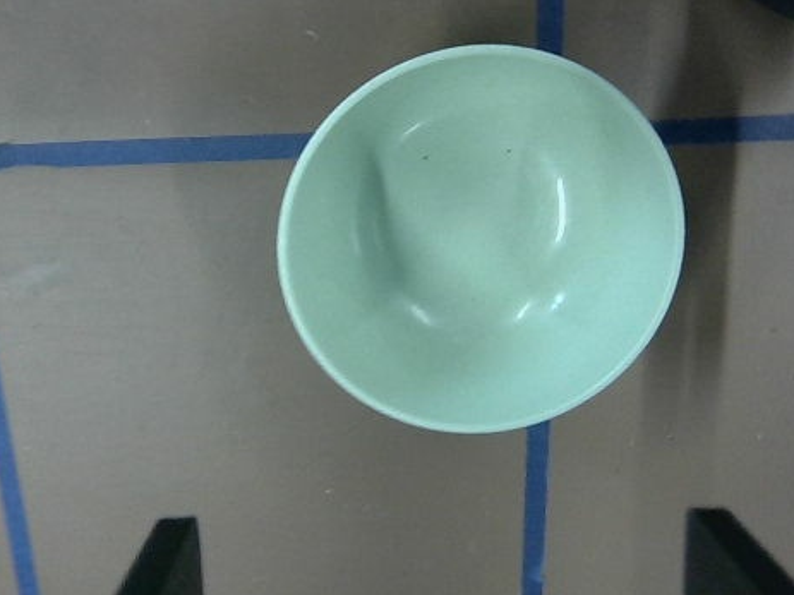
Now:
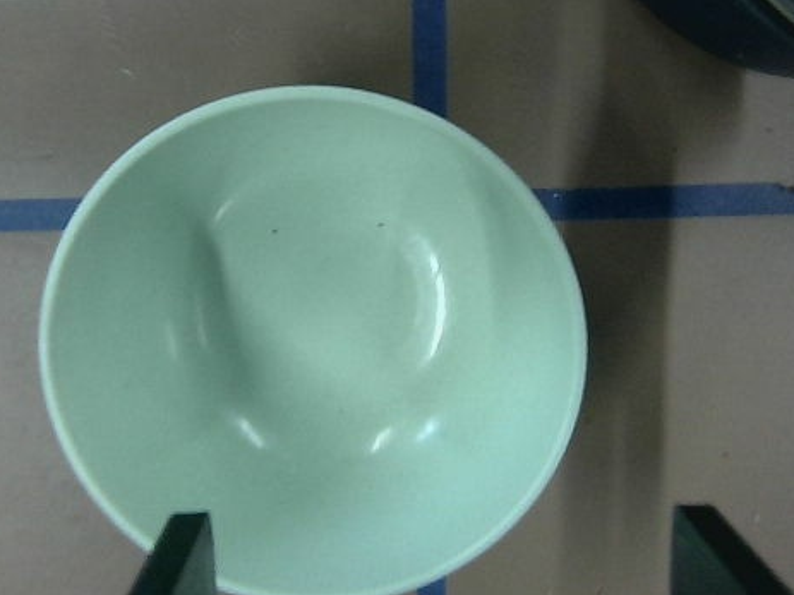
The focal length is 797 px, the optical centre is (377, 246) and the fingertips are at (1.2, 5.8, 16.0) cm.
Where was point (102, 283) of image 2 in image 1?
[317, 199]
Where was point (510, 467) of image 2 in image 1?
[618, 331]
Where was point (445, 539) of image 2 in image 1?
[563, 387]
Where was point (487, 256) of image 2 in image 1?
[601, 171]
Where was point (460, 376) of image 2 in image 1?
[573, 266]
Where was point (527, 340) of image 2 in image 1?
[632, 235]
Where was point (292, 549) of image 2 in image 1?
[446, 395]
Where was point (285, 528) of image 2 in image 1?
[440, 381]
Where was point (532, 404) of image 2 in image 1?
[635, 284]
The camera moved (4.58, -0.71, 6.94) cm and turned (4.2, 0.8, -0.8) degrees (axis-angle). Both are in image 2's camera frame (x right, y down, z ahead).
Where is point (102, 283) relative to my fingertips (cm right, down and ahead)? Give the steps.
Same point in image 1: (317, 199)
Lens distortion: small
Corrected for the turn = (317, 199) rotated by (-4.2, -0.8, 0.8) degrees = (306, 257)
Disparity in x = 306 - 102 = 204 px
Pixels from centre = 306 - 377 = -71 px
Depth = (focal length * move right - pixels from centre * move ahead) / disparity = (797 * 4.58 - (-71) * 6.94) / 204 = (3650.26 - (-492.74)) / 204 = 4143 / 204 = 20.3 cm
Right of the camera = (x - centre x) * depth / focal length = (102 - 377) * 20.3 / 797 = -7.0 cm
Down from the camera = (y - centre y) * depth / focal length = (283 - 246) * 20.3 / 797 = 0.9 cm
Offset = (right, down, depth) - fingertips = (-7.0, 0.9, 20.3) - (1.2, 5.8, 16.0) = (-8.2, -4.9, 4.3) cm
Between the fingers? no
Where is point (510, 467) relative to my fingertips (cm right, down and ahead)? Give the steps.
Same point in image 1: (618, 331)
Lens distortion: small
Corrected for the turn = (618, 331) rotated by (-4.2, -0.8, 0.8) degrees = (607, 394)
Disparity in x = 607 - 510 = 97 px
Pixels from centre = 607 - 377 = 230 px
Depth = (focal length * move right - pixels from centre * move ahead) / disparity = (797 * 4.58 - 230 * 6.94) / 97 = (3650.26 - 1596.2) / 97 = 2054.06 / 97 = 21.2 cm
Right of the camera = (x - centre x) * depth / focal length = (510 - 377) * 21.2 / 797 = 3.5 cm
Down from the camera = (y - centre y) * depth / focal length = (467 - 246) * 21.2 / 797 = 5.9 cm
Offset = (right, down, depth) - fingertips = (3.5, 5.9, 21.2) - (1.2, 5.8, 16.0) = (2.3, 0.1, 5.2) cm
Between the fingers? no
